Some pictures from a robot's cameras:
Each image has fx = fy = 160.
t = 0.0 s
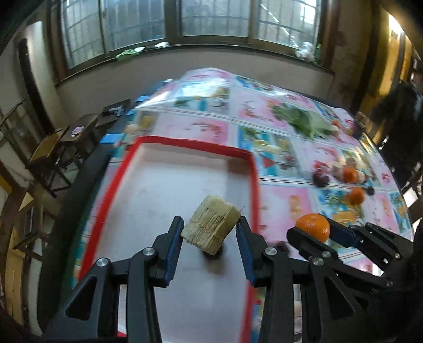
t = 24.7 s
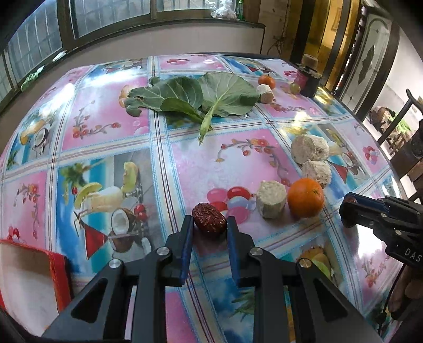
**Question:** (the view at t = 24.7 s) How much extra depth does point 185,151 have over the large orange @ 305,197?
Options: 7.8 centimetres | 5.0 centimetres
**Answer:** 5.0 centimetres

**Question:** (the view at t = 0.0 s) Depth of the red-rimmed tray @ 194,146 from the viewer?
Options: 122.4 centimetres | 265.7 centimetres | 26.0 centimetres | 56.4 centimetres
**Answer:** 26.0 centimetres

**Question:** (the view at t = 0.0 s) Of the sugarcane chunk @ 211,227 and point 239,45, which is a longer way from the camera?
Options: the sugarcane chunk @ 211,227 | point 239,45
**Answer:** point 239,45

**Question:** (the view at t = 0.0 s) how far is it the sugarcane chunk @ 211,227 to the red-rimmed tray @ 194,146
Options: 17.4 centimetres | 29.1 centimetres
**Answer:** 17.4 centimetres

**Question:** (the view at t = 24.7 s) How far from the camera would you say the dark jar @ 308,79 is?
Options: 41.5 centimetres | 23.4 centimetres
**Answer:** 23.4 centimetres

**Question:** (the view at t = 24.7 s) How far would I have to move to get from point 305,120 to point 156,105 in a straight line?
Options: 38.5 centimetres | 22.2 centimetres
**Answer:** 22.2 centimetres

